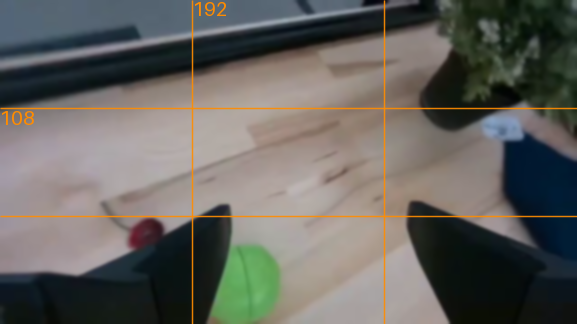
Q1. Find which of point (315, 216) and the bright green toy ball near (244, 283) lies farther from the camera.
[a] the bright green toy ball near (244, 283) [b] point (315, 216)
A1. [b] point (315, 216)

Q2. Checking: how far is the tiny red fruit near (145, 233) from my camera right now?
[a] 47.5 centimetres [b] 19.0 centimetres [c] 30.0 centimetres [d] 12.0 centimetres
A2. [b] 19.0 centimetres

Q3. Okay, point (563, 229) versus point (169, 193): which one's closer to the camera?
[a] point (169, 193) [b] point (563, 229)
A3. [a] point (169, 193)

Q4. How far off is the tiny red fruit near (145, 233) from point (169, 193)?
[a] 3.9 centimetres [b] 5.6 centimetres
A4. [a] 3.9 centimetres

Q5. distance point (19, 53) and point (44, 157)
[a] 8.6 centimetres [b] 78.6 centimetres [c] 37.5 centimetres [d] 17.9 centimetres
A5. [a] 8.6 centimetres

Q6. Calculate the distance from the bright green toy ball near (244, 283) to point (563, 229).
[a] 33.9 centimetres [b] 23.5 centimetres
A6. [a] 33.9 centimetres

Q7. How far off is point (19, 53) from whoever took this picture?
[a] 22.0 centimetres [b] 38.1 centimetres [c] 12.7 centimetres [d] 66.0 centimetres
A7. [a] 22.0 centimetres

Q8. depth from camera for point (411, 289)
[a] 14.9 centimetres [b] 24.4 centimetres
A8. [b] 24.4 centimetres

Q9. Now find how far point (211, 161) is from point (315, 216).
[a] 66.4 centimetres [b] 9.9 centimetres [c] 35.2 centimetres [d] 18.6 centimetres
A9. [b] 9.9 centimetres

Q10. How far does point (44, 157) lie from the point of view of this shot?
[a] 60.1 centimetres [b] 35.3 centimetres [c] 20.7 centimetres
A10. [c] 20.7 centimetres

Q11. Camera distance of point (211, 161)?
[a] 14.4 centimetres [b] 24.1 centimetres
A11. [b] 24.1 centimetres

